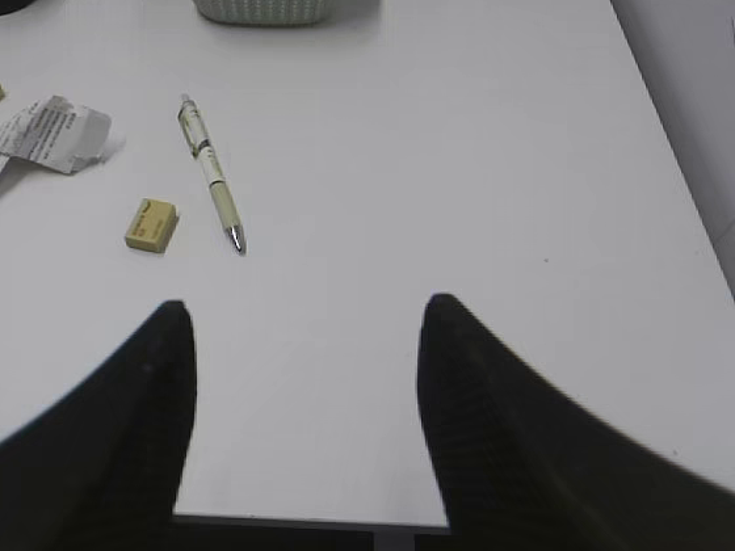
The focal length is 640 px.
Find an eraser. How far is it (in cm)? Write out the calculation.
Location: (152, 226)
Edges: (143, 249), (161, 203)
Apparent size = sqrt((161 - 143)^2 + (249 - 203)^2) = 49 px
Real size: about 3.3 cm
Depth = focal length * real size / apparent size = 640 * 3.3 / 49 = 43.1 cm
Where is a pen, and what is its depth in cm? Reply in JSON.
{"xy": [190, 121], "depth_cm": 46.1}
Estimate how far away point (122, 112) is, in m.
0.475
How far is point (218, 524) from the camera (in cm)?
31.7
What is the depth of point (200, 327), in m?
0.372
